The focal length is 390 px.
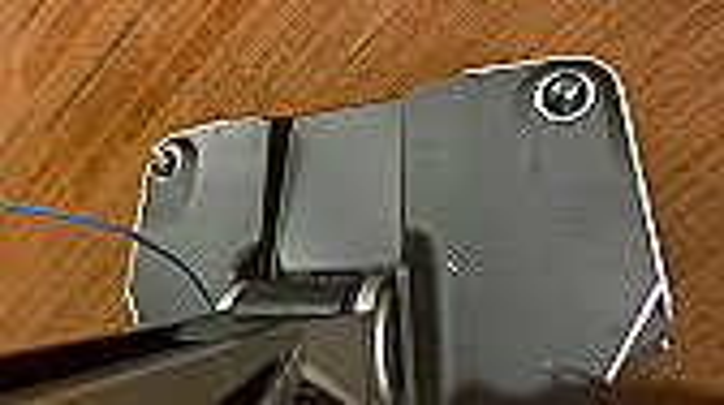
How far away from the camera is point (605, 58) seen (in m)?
0.580

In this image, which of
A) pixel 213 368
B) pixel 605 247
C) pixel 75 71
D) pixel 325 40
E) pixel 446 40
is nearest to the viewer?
pixel 213 368

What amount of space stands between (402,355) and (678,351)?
374mm

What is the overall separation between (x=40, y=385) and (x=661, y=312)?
1.401 feet

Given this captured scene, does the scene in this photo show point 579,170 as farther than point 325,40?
No

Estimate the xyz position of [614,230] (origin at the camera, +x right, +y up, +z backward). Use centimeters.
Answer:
(23.5, -2.6, -36.2)

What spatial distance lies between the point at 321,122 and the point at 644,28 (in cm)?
50.9

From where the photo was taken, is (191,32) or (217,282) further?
(191,32)

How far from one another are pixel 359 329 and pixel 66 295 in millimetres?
1032

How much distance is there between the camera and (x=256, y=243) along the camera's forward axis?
1.673 feet

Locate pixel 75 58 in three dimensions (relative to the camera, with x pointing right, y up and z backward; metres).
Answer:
(-0.792, 0.401, -1.076)

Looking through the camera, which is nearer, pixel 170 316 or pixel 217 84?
pixel 170 316

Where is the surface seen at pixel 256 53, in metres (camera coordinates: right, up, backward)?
(-0.232, 0.329, -0.861)

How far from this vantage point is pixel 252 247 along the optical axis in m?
0.509

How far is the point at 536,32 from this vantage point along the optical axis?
62.8cm

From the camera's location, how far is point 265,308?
34.5 centimetres

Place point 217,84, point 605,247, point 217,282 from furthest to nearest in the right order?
1. point 217,84
2. point 217,282
3. point 605,247

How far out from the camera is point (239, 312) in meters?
0.344

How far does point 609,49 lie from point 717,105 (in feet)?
0.719

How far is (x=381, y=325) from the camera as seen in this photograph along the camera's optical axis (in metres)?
0.334

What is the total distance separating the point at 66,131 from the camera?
108.1cm

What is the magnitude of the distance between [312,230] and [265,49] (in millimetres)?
530

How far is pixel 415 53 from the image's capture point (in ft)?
2.392
